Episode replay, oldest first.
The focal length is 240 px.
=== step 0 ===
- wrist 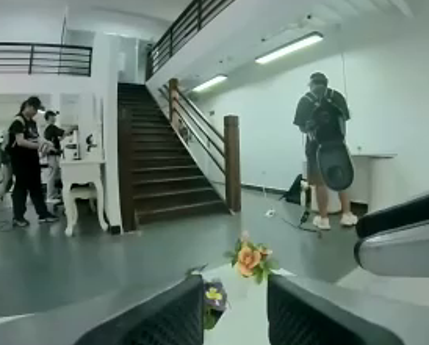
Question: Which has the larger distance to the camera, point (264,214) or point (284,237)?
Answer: point (264,214)

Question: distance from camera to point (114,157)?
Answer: roughly 233 centimeters

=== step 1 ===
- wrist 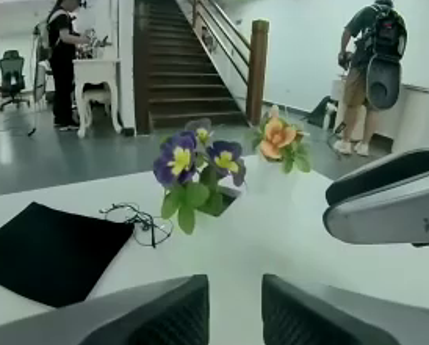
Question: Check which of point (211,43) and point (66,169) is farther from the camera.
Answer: point (211,43)

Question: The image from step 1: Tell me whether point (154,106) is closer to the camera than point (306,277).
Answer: no

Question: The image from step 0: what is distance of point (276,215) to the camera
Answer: roughly 283 centimeters

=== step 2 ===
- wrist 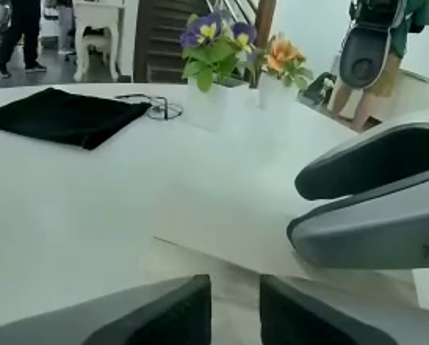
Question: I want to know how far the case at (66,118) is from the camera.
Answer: roughly 28 centimeters

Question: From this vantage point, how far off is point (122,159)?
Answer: roughly 23 centimeters

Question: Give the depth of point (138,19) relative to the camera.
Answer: roughly 192 centimeters

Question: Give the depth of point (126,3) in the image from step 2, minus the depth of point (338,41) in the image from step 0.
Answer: -83 centimeters

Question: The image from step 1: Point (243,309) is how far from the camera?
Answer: roughly 22 centimeters

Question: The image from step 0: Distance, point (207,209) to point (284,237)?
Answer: roughly 116 centimeters

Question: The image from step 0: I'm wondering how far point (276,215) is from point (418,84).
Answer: roughly 226 centimeters

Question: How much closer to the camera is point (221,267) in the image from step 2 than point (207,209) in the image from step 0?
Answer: 288 centimeters

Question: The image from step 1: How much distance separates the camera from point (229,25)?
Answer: roughly 292 centimeters

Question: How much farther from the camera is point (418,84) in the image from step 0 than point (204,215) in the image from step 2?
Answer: 176 centimeters

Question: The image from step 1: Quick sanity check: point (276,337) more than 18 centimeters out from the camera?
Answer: no

